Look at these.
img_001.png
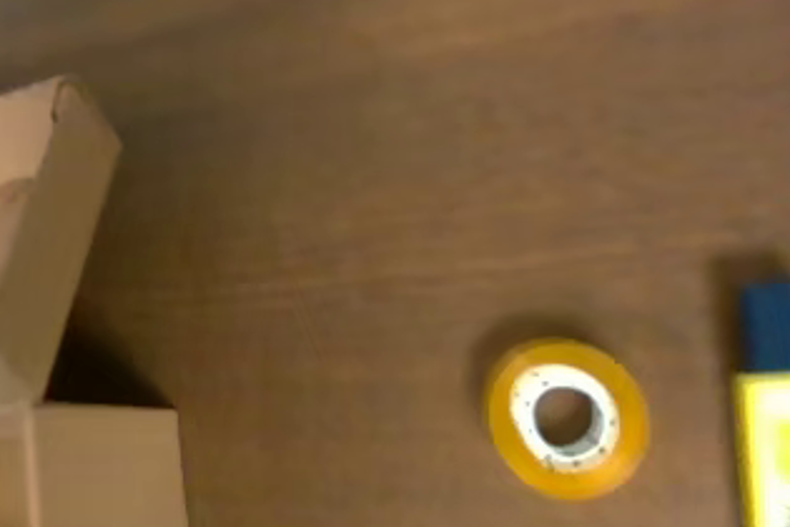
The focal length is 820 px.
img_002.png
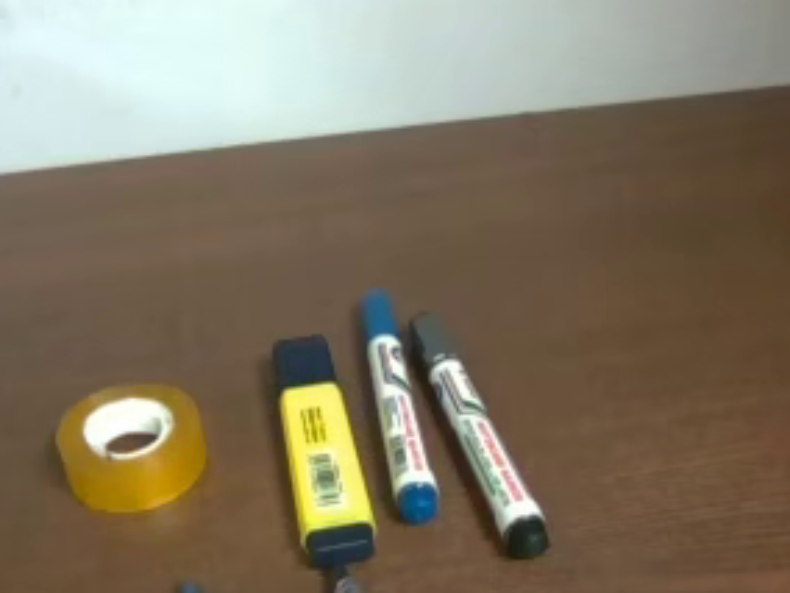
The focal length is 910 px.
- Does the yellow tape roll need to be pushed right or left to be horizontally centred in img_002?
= right
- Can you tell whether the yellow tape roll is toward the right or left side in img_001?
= right
